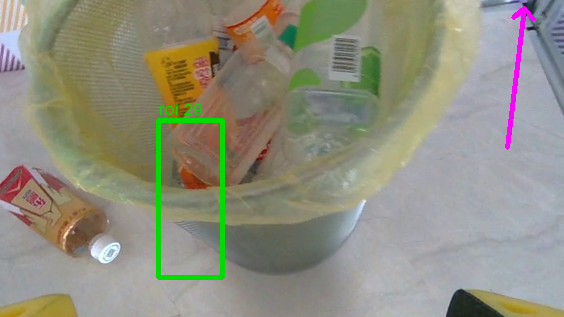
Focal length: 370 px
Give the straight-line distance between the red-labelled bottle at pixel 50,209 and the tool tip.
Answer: 43.6 cm
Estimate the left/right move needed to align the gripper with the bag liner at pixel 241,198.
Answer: Left: 0.9 cm
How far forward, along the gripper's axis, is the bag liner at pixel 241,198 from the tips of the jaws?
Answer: 8.6 cm
